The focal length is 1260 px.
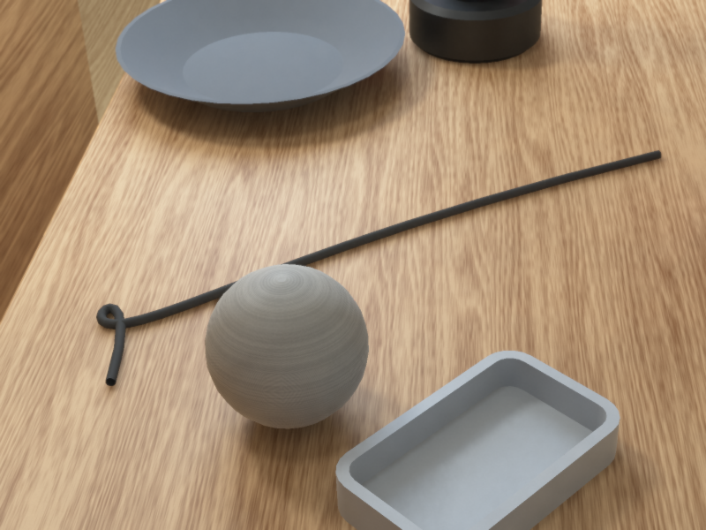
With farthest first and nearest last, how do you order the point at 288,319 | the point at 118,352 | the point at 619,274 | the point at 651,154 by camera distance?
1. the point at 651,154
2. the point at 619,274
3. the point at 118,352
4. the point at 288,319

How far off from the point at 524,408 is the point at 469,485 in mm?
51

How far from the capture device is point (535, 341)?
564 mm

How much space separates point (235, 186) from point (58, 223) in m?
0.10

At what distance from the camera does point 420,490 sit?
19.17 inches

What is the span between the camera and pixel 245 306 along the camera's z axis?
48.9 centimetres

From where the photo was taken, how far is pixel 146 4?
2.92 m

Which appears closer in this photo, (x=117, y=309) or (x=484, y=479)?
(x=484, y=479)

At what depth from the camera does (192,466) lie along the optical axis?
50.6 centimetres

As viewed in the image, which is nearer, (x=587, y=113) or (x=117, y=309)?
(x=117, y=309)

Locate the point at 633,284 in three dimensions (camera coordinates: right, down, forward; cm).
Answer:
(13.3, 0.9, 59.6)

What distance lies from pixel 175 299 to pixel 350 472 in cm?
15.9

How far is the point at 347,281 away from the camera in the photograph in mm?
607

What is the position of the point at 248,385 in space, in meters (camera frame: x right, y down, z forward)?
(-0.040, 0.047, 0.487)

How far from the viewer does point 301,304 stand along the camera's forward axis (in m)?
0.49

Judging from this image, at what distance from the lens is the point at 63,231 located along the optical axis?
2.137ft

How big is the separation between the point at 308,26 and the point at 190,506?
42.7 cm
